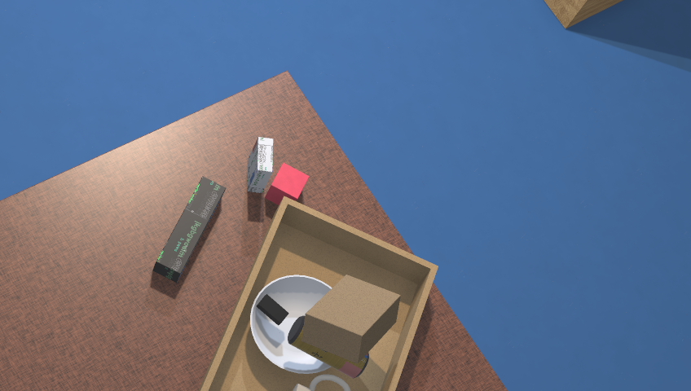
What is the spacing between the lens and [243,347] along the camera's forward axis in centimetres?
236.5

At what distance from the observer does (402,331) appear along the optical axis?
2444 mm

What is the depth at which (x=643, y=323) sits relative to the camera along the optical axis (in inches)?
146.43

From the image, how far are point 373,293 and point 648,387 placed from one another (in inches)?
60.44

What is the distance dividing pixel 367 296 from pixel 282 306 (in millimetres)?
170

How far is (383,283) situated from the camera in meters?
2.492

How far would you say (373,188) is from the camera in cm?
367.1

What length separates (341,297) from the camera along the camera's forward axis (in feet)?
7.596

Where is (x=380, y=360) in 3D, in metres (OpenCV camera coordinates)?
(0.060, 0.288, 2.425)

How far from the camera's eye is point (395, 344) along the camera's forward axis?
2.446 m

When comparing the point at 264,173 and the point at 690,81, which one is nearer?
the point at 264,173

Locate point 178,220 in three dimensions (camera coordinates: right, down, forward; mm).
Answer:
(-287, 43, 2394)

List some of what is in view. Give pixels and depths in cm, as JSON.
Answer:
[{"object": "box", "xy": [189, 230], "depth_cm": 239.2}]

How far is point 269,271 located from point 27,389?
0.466 metres

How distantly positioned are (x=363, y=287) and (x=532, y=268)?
1426 millimetres

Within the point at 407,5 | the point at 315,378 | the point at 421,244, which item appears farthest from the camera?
the point at 407,5

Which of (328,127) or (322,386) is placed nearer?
(322,386)

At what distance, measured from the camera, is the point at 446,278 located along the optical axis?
3612mm
